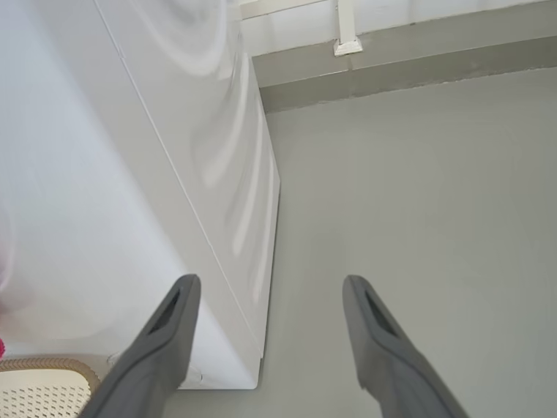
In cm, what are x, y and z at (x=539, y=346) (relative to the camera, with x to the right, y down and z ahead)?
(33.0, 17.3, 44.3)

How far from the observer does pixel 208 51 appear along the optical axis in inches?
16.38

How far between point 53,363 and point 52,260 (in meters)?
0.180

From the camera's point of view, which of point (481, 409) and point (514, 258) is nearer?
point (481, 409)

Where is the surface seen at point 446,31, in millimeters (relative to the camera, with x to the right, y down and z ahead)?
(476, -501, 1107)

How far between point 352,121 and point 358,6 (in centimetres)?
47.4

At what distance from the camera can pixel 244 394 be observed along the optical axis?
462mm

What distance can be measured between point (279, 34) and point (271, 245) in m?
0.851

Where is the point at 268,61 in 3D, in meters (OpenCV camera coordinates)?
(-0.034, -0.471, 1.234)

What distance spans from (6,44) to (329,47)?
1146 millimetres

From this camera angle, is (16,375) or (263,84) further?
(263,84)

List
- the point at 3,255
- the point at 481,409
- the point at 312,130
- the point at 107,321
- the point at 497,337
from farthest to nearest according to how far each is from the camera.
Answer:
the point at 312,130 → the point at 497,337 → the point at 481,409 → the point at 107,321 → the point at 3,255

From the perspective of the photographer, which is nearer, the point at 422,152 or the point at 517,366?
the point at 517,366

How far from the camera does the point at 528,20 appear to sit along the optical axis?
40.85 inches

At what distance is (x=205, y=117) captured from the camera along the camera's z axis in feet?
1.235

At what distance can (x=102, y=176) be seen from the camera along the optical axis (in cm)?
22.4

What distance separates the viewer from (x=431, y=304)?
0.521 m

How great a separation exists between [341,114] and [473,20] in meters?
0.504

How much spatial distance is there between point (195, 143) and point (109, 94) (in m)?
0.128

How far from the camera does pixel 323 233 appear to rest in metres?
0.677

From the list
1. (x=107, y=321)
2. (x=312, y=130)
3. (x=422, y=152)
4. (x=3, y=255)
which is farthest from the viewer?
(x=312, y=130)

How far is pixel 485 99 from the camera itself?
3.040 ft

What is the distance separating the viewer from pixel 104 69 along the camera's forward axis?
213mm
